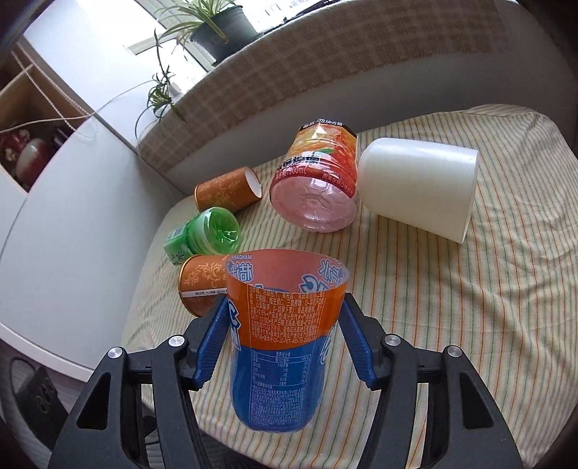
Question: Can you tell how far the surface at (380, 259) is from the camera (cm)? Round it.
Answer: Maybe 18 cm.

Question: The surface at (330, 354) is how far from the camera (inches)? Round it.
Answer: 6 in, roughly.

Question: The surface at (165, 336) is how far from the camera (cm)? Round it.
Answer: That's 29 cm.

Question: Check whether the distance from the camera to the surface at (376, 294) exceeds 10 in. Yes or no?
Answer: no

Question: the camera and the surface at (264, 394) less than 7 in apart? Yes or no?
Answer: yes

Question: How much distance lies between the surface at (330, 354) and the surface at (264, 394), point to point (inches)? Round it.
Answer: ~4 in

